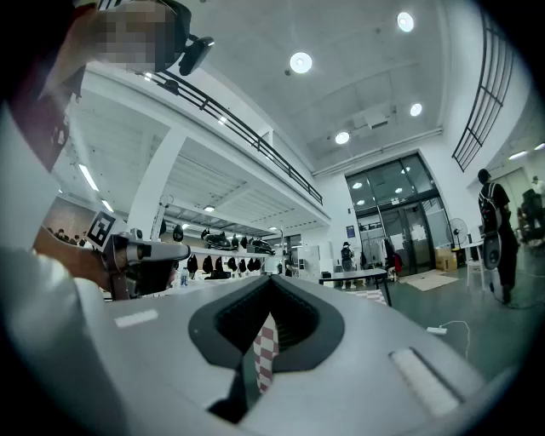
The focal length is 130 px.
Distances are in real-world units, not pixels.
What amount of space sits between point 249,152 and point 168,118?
1.210 metres

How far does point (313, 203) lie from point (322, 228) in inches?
75.46

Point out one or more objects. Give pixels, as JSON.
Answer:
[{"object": "tablecloth", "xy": [266, 352]}]

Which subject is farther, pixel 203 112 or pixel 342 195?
pixel 342 195

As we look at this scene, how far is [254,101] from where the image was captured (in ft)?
9.164

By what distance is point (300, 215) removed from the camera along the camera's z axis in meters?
4.297

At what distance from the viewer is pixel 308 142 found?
5.055m

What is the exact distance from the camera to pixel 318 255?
449.4cm

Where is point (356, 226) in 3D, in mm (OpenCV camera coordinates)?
(3070, 551, 4244)

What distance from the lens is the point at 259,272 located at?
237.8 centimetres

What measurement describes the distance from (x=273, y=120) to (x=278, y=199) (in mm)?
2560

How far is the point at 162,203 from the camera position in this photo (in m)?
0.924

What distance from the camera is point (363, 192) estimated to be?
181.11 inches

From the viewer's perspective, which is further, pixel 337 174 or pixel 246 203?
pixel 337 174

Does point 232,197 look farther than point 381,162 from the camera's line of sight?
No

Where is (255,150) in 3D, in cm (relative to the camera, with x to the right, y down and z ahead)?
(-30.4, -102.9, 200.4)

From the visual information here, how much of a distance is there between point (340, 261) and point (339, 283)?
83.1cm

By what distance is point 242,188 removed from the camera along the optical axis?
2.575 metres
